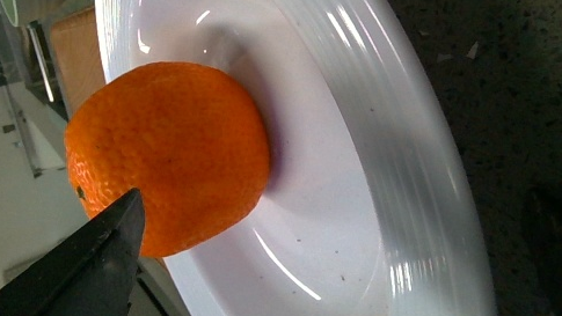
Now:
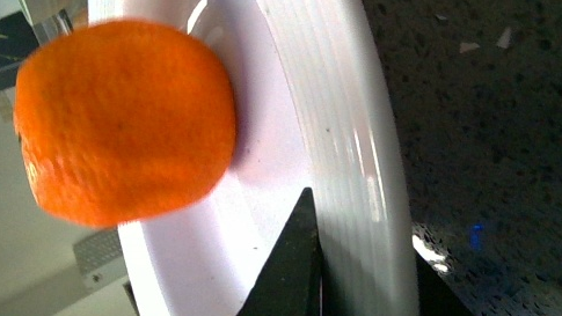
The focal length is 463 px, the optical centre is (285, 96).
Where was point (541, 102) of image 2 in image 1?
[498, 102]
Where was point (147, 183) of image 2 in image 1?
moved
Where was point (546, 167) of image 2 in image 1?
[500, 155]
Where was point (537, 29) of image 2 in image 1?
[498, 43]
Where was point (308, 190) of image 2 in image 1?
moved
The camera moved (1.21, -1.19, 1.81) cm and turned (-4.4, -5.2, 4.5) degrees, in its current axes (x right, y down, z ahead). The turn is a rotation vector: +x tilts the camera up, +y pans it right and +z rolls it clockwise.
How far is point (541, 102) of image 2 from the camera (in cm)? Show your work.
Match in image 1: (498, 102)
Lens distortion: small
Corrected for the turn = (498, 102) rotated by (4.4, 5.2, -4.5) degrees = (550, 47)
Parallax in y = 47 - 102 = -55 px
Pixels from centre = 47 - 96 = -49 px
Depth = (focal length · move down - pixels from centre · move ahead) / parallax = (463 · (-1.19) - (-49) · 1.81) / (-55) = (-550.97 - (-88.69)) / (-55) = -462.28 / (-55) = 8.4 cm
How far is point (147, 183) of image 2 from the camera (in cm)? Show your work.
Match in image 1: it moved, so can't triangulate
Depth ≈ 13.8 cm
